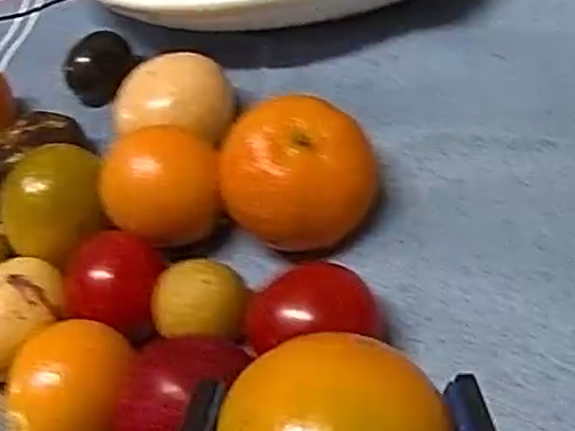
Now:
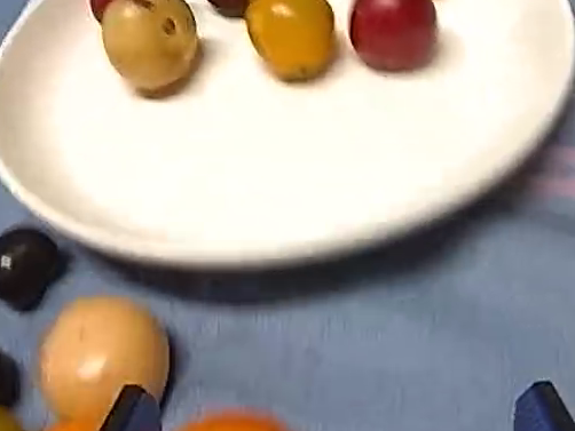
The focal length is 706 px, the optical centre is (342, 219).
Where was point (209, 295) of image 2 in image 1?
[267, 56]
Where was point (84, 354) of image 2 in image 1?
[153, 90]
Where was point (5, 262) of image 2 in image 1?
[82, 60]
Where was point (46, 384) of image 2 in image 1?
[119, 124]
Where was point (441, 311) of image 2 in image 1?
[476, 42]
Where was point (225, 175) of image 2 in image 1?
out of view
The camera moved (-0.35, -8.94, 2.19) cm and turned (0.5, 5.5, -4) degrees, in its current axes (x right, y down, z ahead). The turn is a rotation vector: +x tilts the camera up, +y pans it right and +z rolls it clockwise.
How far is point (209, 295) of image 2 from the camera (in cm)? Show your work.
Same point in image 1: (267, 56)
Lens distortion: small
With the camera's turn undone = (267, 56) rotated by (-0.5, -5.5, 4) degrees = (209, 53)
Parallax in y = 53 - 295 = -242 px
Pixels from centre = 53 - 219 = -166 px
Depth = (focal length × move down - pixels from centre × move ahead) / parallax = (706 × (-8.94) - (-166) × 2.19) / (-242) = (-6311.64 - (-363.54)) / (-242) = -5948.1 / (-242) = 24.6 cm
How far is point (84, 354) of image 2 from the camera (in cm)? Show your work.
Same point in image 1: (153, 90)
Lens distortion: too large to triangulate
Depth by eye ≈ 20.3 cm
